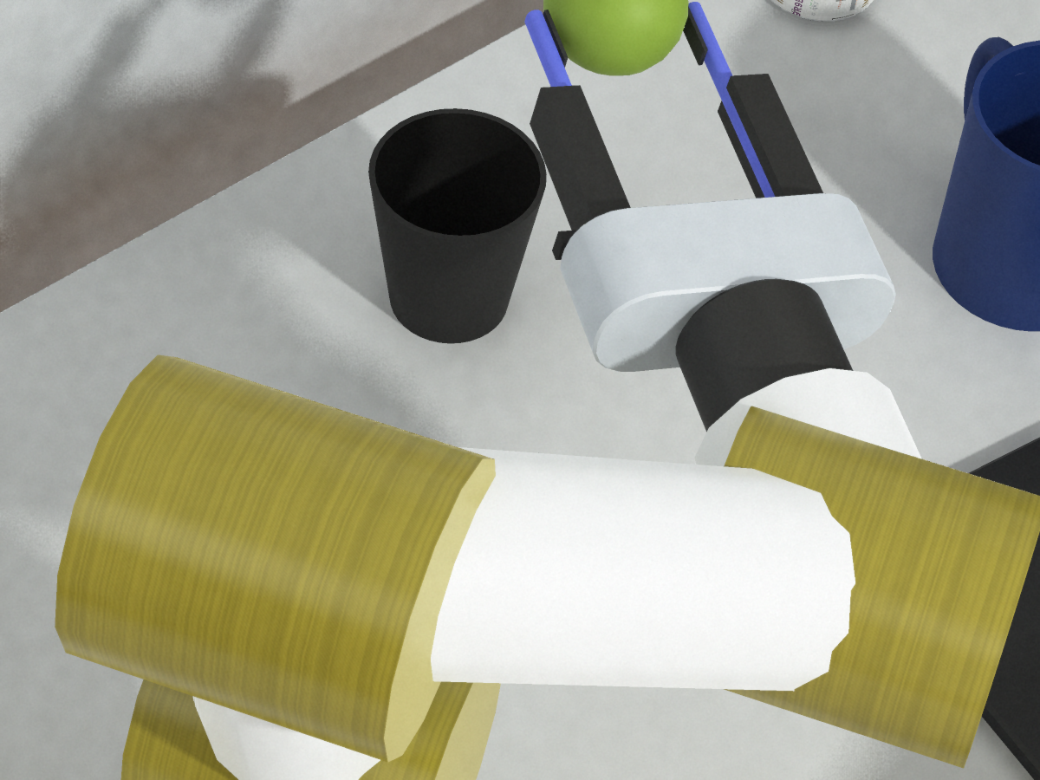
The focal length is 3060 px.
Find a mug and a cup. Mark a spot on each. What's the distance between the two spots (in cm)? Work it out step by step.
Mug: pixel (996, 191), depth ≈ 146.0 cm
Cup: pixel (458, 197), depth ≈ 150.0 cm
Gap across the image ≈ 25.8 cm
Depth gap = 150.0 − 146.0 = 4.0 cm
Straight-line distance = √(gap across the image² + depth gap²) = √(25.8² + 4.0²) = 26.1 cm
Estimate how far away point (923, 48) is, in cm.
164.1
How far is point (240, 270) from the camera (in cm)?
151.3
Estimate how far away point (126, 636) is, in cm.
96.8
